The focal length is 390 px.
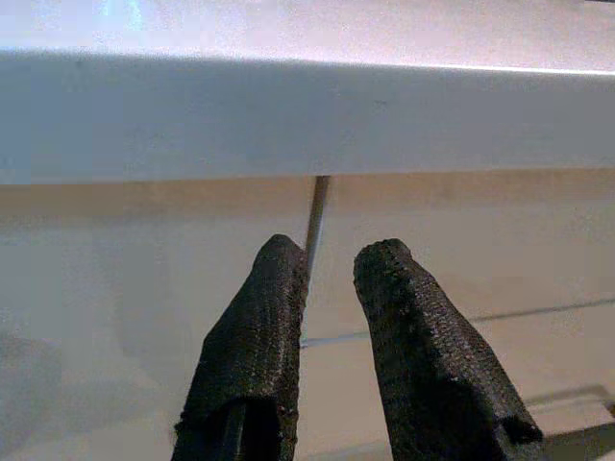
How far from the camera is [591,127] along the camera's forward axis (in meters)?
0.13

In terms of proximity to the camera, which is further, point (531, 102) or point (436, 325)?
point (531, 102)

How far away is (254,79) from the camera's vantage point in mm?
98

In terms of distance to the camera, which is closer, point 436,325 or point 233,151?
point 436,325

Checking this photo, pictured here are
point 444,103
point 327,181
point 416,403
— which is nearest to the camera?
point 416,403

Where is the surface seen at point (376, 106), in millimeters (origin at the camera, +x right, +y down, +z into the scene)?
(20, -34, 110)

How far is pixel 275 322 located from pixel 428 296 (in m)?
0.03

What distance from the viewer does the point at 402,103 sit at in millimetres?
112

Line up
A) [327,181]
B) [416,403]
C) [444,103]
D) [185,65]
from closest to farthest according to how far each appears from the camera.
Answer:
1. [416,403]
2. [185,65]
3. [444,103]
4. [327,181]

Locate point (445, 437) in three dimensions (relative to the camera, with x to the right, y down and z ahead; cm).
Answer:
(2.3, 3.4, 6.1)

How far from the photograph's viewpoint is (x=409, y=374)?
0.07 m

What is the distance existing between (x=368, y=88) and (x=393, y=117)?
1.3 cm

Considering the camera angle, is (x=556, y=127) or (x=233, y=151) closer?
(x=233, y=151)

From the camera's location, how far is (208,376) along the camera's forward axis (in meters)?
0.06

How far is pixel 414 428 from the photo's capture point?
6.7 cm

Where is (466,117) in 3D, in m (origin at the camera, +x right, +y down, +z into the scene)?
(0.051, -0.033, 0.120)

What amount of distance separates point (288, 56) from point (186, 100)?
0.03 meters

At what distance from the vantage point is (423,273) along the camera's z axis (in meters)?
0.08

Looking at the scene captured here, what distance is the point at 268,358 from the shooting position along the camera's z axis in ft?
0.20

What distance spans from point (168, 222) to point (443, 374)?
0.12m

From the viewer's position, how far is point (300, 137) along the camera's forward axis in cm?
11.0

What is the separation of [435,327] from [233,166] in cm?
7.1
